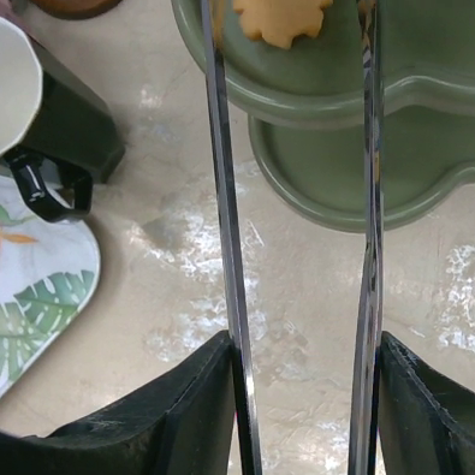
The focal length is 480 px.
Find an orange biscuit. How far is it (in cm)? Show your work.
Location: (278, 16)
Edge pixels: (239, 19), (322, 19)
Apparent span = 322 − 239 = 83 px
True span ≈ 3.7 cm
Depth = focal length × true span / apparent span = 480 × 3.7 / 83 = 21.4 cm
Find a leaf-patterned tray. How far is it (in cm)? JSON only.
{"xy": [5, 280], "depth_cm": 36.8}
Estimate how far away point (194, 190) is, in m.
0.357
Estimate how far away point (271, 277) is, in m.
0.347
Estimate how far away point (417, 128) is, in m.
0.333
